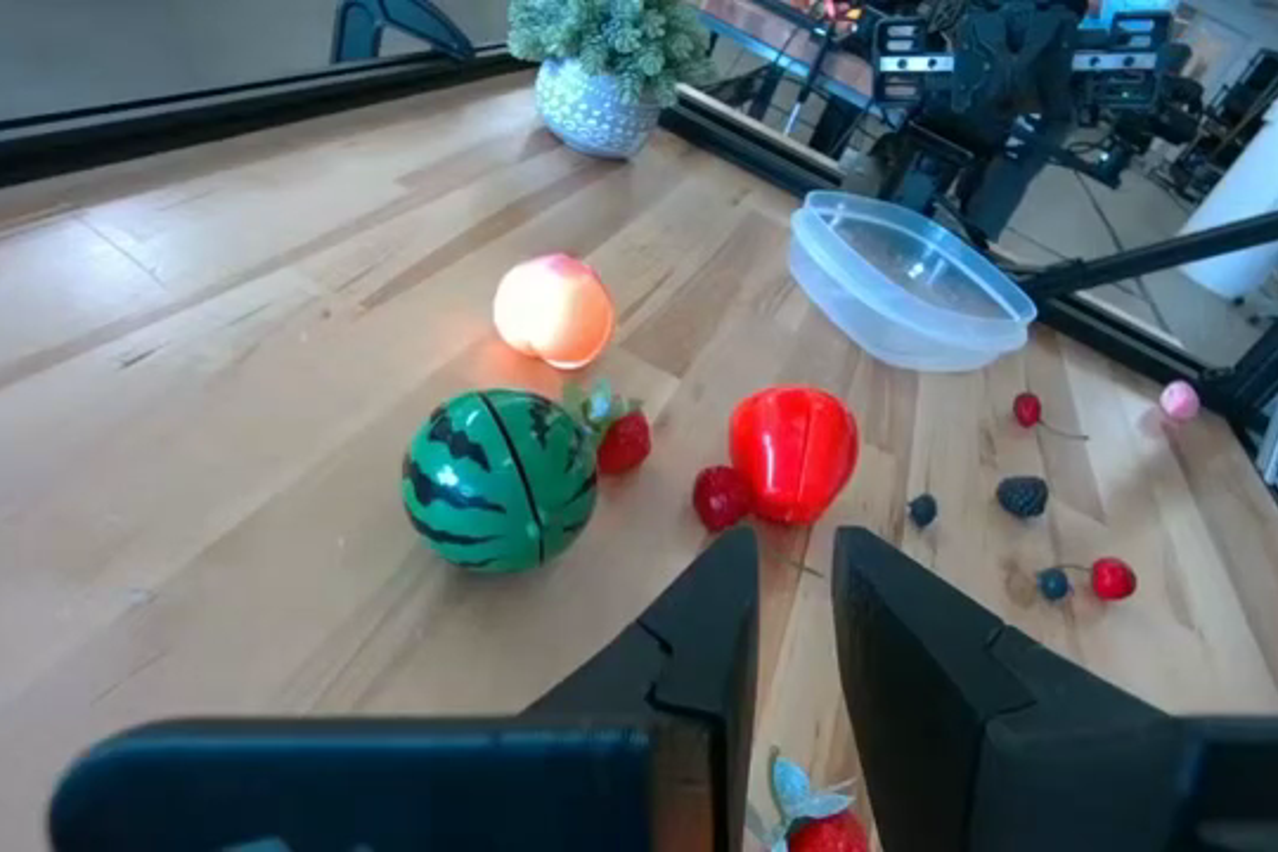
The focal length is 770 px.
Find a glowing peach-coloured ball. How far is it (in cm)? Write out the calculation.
Location: (552, 306)
Endpoints: (499, 284), (612, 333)
Size in the image = √((612 − 499)² + (333 − 284)²) = 123 px
Physical size ≈ 5.4 cm
Distance = focal length × physical size / size in the image = 770 × 5.4 / 123 = 33.8 cm
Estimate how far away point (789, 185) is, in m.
0.710
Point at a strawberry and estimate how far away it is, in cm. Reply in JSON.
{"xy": [720, 493], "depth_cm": 31.5}
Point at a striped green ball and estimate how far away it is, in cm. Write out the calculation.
Location: (500, 465)
Endpoints: (403, 481), (595, 481)
Size in the image = 595 − 403 = 192 px
Physical size ≈ 5.8 cm
Distance = focal length × physical size / size in the image = 770 × 5.8 / 192 = 23.3 cm
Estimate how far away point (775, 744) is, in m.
0.254
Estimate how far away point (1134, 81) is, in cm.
47.8
